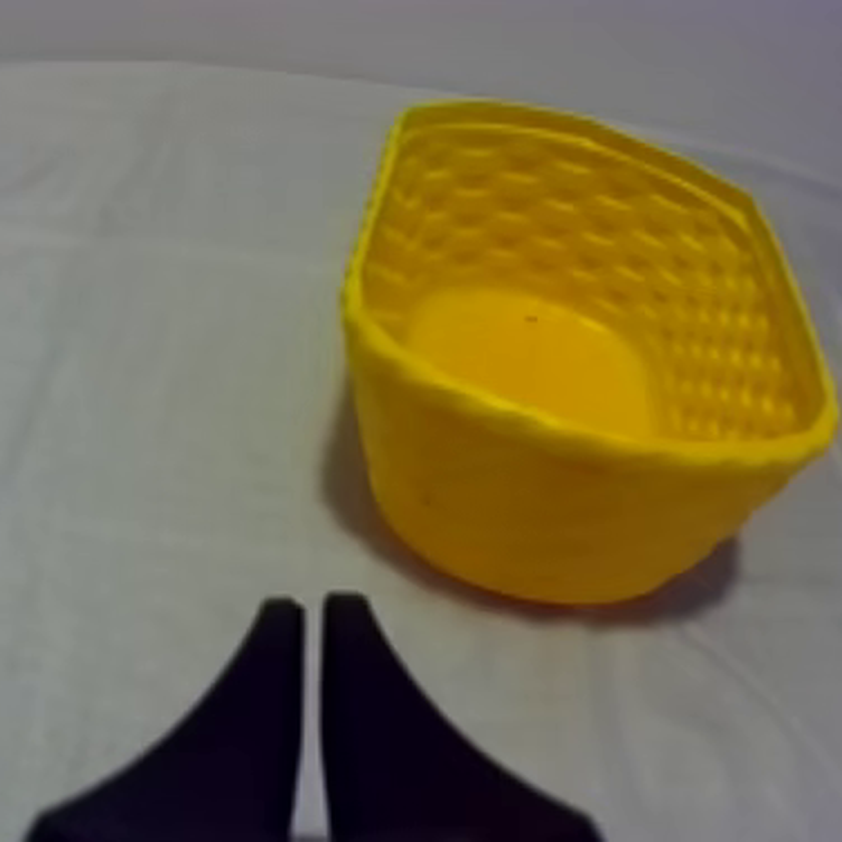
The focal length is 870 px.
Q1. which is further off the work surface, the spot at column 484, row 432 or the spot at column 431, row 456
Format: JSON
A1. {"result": "spot at column 484, row 432"}

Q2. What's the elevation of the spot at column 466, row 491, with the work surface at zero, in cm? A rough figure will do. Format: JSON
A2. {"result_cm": 6}

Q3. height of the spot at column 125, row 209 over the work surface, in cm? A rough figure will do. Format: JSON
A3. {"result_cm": 0}

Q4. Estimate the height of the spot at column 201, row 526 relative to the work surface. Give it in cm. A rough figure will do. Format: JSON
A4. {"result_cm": 0}

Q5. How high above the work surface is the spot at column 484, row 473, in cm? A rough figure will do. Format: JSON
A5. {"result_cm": 7}

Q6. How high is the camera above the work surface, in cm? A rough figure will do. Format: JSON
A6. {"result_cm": 26}

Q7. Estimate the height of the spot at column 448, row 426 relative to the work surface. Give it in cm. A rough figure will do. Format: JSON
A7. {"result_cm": 8}

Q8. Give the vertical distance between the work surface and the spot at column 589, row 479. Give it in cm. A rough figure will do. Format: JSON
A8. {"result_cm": 8}

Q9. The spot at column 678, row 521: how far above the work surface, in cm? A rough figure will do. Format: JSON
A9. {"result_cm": 7}

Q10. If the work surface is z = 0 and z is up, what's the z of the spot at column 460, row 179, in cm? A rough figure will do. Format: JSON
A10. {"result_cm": 6}

